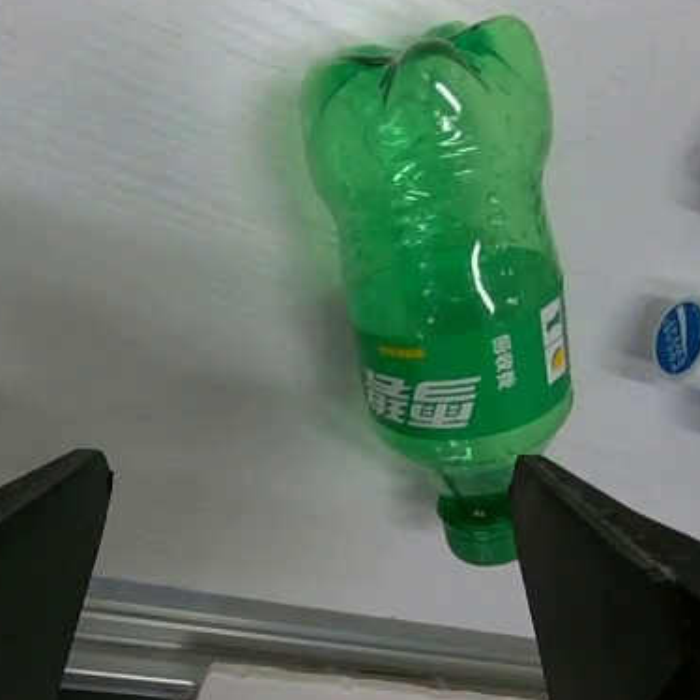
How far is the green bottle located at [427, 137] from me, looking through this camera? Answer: 6.5 inches
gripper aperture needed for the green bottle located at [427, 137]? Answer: 2.1 inches
